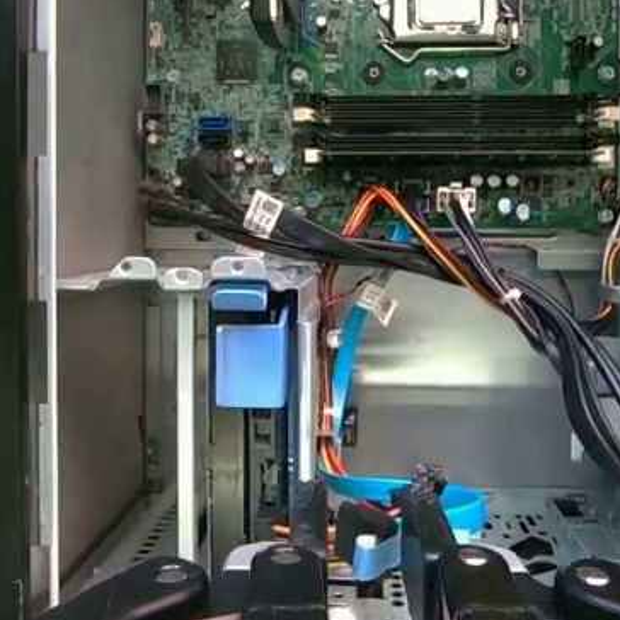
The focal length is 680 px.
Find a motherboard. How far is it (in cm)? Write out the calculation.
Pixel: (384, 4)
Edges: (148, 26), (618, 30)
Span in the image = sqrt((618 - 148)**2 + (30 - 26)**2) = 470 px
Actual span ~ 24.1 cm
Distance from the camera = focal length * actual span / span in the image = 680 * 24.1 / 470 = 34.9 cm
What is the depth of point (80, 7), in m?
0.278
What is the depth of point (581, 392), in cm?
25.3
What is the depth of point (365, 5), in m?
0.348
